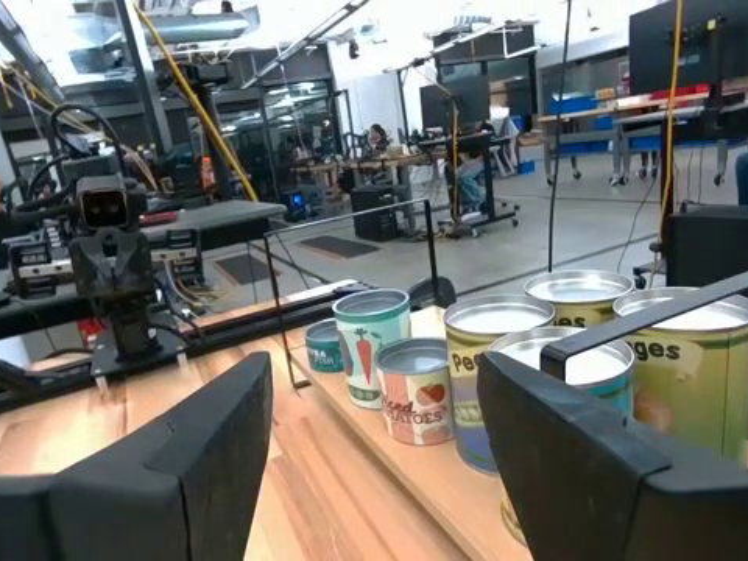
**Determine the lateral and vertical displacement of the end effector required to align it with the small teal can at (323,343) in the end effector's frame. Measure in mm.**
Shift 23 mm left and 177 mm down.

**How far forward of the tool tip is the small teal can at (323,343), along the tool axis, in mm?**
About 353 mm along the axis.

